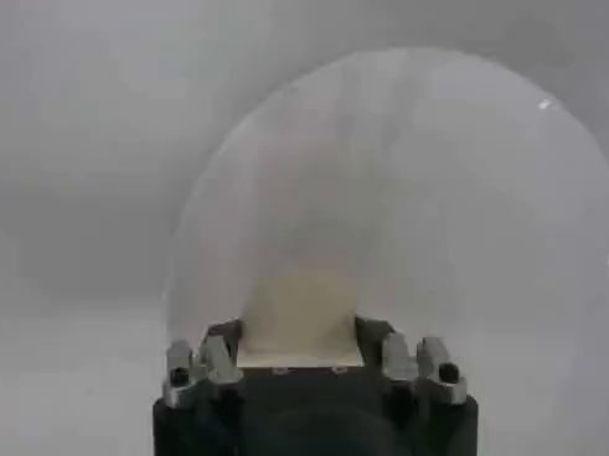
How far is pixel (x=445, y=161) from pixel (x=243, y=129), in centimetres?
About 13.1 centimetres.

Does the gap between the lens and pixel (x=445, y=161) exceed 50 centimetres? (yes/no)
No

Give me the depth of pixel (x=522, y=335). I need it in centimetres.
I'd say 28.0 centimetres.

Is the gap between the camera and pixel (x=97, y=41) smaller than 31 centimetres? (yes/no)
Yes

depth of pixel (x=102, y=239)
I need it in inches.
About 9.3 inches from the camera.

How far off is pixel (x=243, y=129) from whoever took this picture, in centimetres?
It's 23.0 centimetres away.

